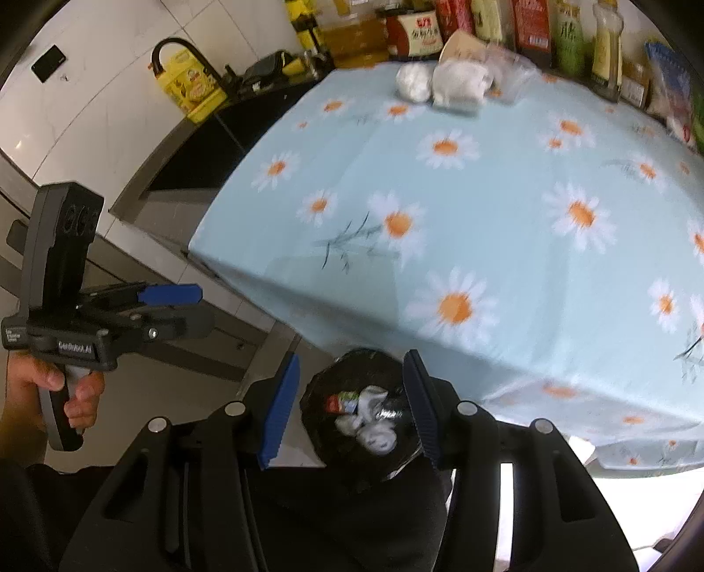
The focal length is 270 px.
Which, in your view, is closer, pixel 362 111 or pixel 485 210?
pixel 485 210

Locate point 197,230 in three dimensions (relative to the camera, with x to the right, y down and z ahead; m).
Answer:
(-0.183, -0.075, 0.286)

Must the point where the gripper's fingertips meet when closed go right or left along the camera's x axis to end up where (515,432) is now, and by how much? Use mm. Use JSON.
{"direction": "right", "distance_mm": 54}

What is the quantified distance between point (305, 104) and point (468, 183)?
0.305m

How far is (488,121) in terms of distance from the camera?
0.209 metres

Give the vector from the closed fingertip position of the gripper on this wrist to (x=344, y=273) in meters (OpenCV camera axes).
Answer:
(-0.004, -0.049, 0.060)

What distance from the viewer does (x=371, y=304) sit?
17.3 cm

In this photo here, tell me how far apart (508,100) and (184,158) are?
719mm

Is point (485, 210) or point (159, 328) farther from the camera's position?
point (485, 210)

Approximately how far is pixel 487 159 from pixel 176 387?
3.674 ft

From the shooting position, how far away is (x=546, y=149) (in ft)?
0.567

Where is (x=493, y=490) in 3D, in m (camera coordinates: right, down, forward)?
(0.034, 0.046, 0.043)

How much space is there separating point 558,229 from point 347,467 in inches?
19.63

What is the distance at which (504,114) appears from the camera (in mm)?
207

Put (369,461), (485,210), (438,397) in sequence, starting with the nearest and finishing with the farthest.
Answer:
(438,397), (485,210), (369,461)

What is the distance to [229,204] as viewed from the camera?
28.2cm

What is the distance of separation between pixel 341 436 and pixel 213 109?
0.900m

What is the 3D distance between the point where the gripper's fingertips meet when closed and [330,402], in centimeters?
45.2

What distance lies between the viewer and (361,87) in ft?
1.037

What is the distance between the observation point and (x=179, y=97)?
1.556 ft

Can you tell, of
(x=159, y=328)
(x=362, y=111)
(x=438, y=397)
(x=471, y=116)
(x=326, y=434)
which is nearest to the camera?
(x=438, y=397)

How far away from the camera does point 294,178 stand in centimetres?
25.8

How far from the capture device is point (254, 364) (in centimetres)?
116.3

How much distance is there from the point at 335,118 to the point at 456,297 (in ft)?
0.901

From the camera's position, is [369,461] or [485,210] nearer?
[485,210]

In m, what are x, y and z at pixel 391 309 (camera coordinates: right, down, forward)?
(0.027, 0.011, 0.167)

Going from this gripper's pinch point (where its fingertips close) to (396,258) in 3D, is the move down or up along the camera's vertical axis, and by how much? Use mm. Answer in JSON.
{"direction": "up", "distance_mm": 59}
